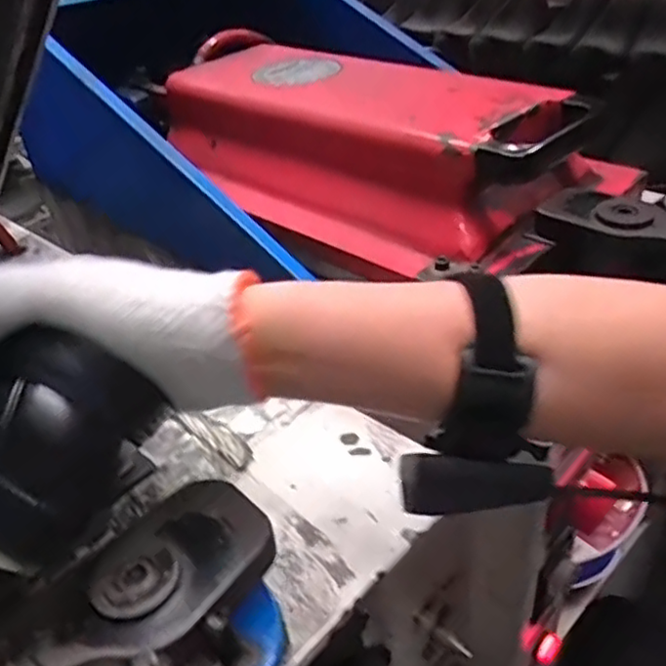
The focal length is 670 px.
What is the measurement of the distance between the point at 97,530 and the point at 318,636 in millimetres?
160

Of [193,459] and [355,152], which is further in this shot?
[355,152]

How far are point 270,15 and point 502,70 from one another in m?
0.422

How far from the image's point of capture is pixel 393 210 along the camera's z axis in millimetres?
584

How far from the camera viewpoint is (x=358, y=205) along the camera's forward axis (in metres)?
0.613

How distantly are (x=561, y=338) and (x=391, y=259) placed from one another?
0.927ft

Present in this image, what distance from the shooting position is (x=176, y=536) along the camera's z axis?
12.79 inches

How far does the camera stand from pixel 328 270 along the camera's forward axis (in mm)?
609

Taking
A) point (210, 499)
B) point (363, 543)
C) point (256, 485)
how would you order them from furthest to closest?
1. point (256, 485)
2. point (363, 543)
3. point (210, 499)

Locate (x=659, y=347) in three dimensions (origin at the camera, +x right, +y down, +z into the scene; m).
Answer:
(0.140, 0.006, 0.289)

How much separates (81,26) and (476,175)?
3.245 ft

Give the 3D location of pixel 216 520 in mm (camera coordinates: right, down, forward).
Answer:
(-58, 93, 334)

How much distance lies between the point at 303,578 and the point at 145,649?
114 mm

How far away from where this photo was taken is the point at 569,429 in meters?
0.321

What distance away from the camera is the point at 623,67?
1023 millimetres

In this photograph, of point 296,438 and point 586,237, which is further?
point 586,237

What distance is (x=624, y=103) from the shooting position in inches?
42.04

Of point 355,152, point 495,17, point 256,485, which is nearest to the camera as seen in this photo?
point 256,485

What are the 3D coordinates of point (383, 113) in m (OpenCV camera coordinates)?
(0.045, -0.196, 0.604)

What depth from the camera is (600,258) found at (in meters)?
0.545

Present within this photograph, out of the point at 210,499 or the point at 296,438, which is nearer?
the point at 210,499

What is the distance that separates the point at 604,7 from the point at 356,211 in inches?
25.49

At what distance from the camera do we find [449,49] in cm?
126.3
